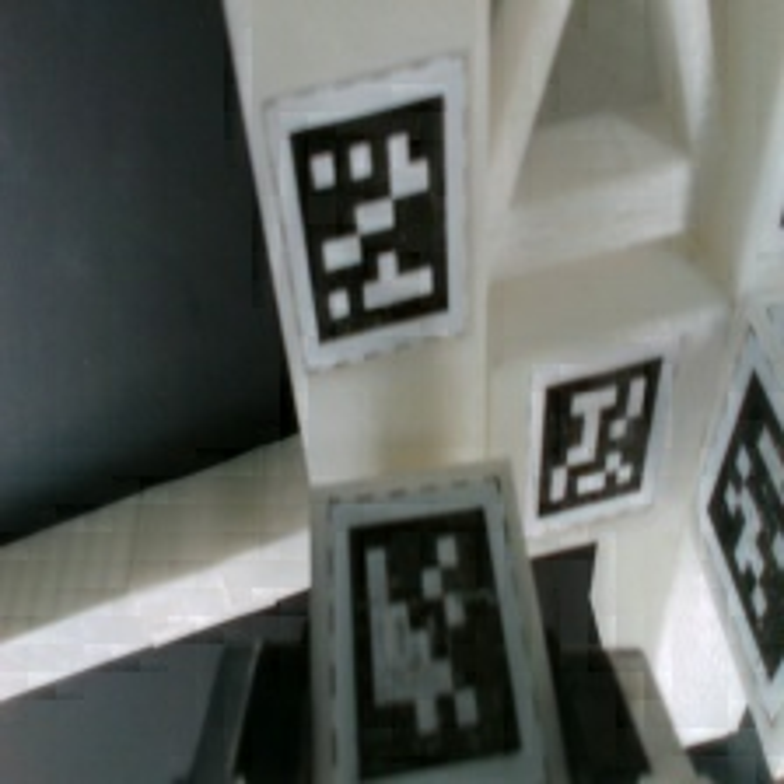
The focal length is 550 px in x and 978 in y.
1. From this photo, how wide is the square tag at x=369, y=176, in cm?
The estimated width of the square tag at x=369, y=176 is 2.6cm.
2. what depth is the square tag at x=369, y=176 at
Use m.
The square tag at x=369, y=176 appears at a camera distance of 0.076m.
